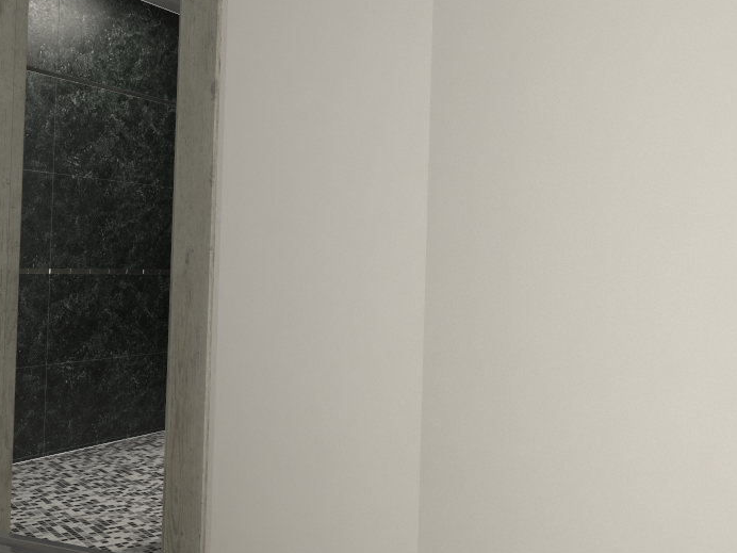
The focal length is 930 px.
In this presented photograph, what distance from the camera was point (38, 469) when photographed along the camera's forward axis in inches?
209

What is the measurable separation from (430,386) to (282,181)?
0.81m

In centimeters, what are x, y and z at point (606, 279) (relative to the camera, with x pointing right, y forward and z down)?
(62, 236, 1)

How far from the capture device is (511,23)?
2543mm

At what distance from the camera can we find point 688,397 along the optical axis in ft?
7.27

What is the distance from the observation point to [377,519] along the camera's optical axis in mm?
2807

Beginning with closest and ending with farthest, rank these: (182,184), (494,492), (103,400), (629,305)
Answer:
(629,305)
(494,492)
(182,184)
(103,400)

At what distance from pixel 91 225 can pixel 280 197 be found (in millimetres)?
3189

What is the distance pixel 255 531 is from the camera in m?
3.02

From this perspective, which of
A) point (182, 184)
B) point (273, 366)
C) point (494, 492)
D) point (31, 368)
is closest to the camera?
point (494, 492)

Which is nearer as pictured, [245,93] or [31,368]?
[245,93]

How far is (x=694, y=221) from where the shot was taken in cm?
221

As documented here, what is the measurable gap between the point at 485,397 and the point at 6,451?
2.36 m

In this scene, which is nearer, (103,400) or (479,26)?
(479,26)

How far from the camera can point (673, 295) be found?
2239mm

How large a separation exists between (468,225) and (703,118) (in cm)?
73

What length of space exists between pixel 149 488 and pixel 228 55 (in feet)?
8.56

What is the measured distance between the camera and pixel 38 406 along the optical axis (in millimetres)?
5579

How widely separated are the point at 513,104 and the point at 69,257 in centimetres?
385

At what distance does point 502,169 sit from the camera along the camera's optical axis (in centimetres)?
256

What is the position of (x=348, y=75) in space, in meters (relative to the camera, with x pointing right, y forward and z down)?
(-0.06, 2.86, -0.62)

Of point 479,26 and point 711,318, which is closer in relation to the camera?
point 711,318

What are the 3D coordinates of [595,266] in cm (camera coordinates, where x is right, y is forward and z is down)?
(59, 238, -2)
